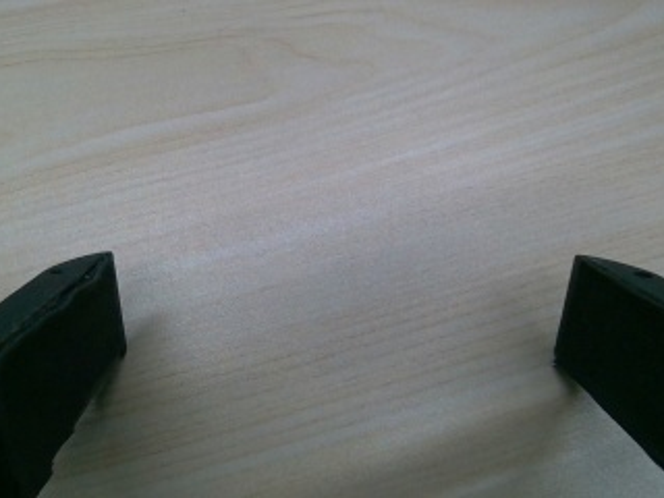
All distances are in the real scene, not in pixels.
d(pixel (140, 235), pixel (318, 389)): 0.06 m
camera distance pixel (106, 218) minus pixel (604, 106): -0.02 m
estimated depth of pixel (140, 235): 0.11 m
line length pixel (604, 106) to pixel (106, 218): 0.14 m
